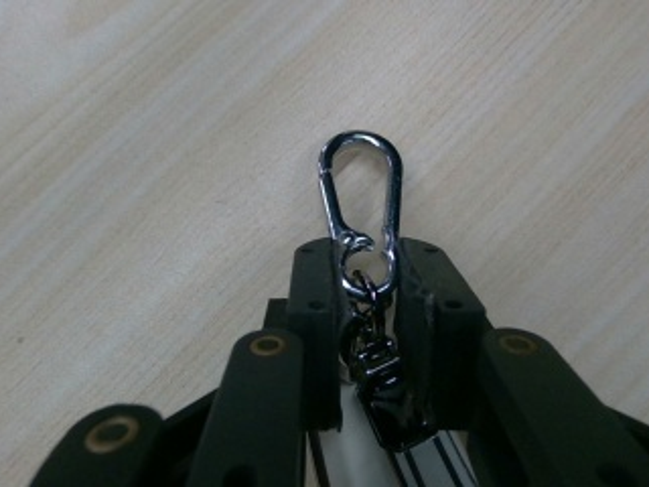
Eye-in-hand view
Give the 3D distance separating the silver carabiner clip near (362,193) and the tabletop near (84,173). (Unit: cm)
7.9 centimetres
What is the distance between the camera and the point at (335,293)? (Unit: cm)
8.5 centimetres
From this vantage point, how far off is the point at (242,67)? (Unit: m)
0.128 metres
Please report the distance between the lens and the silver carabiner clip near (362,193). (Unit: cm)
12.3 centimetres
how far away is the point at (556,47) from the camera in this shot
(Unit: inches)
4.9 inches
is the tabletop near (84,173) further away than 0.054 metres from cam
yep
